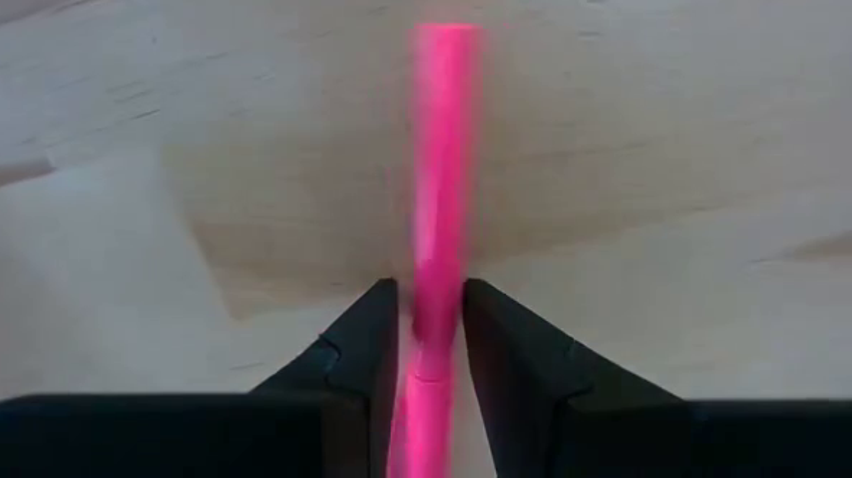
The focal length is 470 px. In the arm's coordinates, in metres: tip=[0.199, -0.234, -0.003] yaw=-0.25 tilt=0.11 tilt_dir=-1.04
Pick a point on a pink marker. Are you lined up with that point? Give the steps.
Pink marker: pixel (446, 41)
Where the gripper would land: (437, 304)
Offset right in the picture ≈ 0.000 m
Offset up in the picture ≈ 0.058 m
Picture right, in the arm's axes = (cos(yaw), sin(yaw)) = (cos(-0.25), sin(-0.25)) = (0.969, -0.247)
Picture up, in the arm's axes = (-sin(yaw), cos(yaw)) = (0.247, 0.969)
Move = offset right × picture right + offset up × picture up = 0.000 × (0.969, -0.247) + 0.058 × (0.247, 0.969) = (0.014, 0.056) m
New position = tip + move = (0.199, -0.234) + (0.014, 0.056) = (0.213, -0.178) m
Distance to move = √(0.014² + 0.056²) = 0.058 m
Lined up (within 0.02 m)? 0.058 ≥ 0.02, so no
